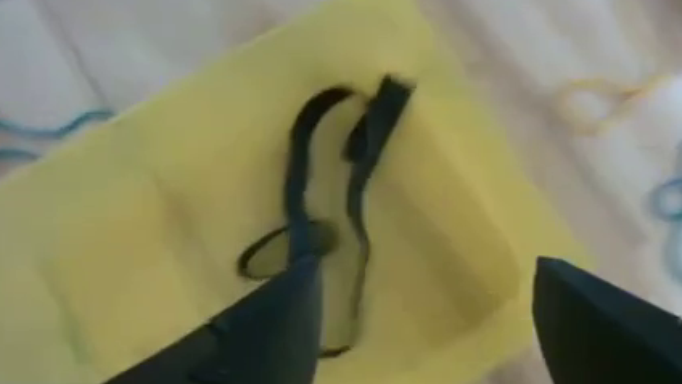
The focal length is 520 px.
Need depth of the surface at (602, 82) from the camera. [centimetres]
30.3 centimetres
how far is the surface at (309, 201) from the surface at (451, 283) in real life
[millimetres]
92 millimetres
